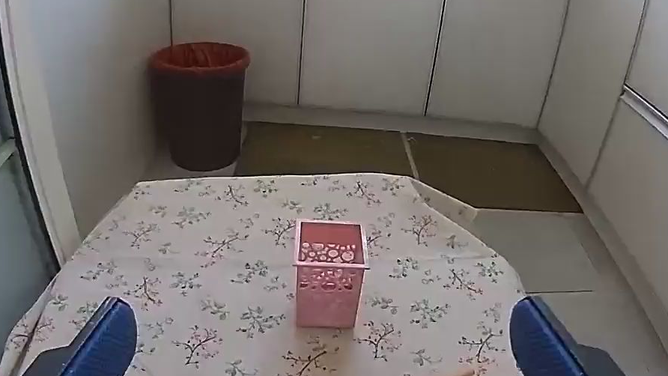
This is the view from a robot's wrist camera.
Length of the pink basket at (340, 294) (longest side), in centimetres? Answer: ~11.9 cm
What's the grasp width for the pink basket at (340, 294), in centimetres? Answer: ~6.7 cm
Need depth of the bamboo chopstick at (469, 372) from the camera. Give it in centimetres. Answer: ~45.4 cm
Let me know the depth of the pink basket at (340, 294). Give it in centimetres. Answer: ~47.5 cm
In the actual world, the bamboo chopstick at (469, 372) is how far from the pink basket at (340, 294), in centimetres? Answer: ~16.8 cm
